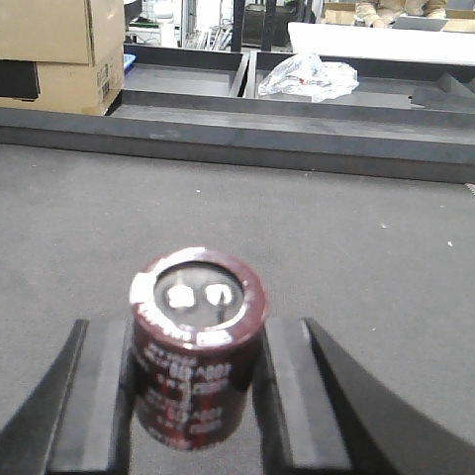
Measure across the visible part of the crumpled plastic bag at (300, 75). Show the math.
True size ≈ 29.0 cm
Opposite edges: (269, 72), (359, 82)
Size in the image = √((359 - 269)² + (82 - 72)²) = 91 px
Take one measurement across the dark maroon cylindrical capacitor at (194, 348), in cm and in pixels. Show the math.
True size ≈ 2.7 cm
Opposite edges: (134, 352), (260, 344)
Size in the image = √((260 - 134)² + (352 - 344)²) = 126 px
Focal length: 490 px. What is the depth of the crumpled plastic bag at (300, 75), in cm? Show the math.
Depth = focal length × true size / size in the image = 490 × 29.0 / 91 = 156.2 cm
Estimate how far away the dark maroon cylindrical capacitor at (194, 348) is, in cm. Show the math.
Depth = focal length × true size / size in the image = 490 × 2.7 / 126 = 10.5 cm
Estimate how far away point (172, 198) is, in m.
0.827
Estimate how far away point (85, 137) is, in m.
0.967
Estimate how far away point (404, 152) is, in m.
0.898
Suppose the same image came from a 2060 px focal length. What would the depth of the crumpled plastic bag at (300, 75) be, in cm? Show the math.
Depth = focal length × true size / size in the image = 2060 × 29.0 / 91 = 656.5 cm
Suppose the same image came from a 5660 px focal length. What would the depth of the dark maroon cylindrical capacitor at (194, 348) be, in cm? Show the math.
Depth = focal length × true size / size in the image = 5660 × 2.7 / 126 = 121.3 cm
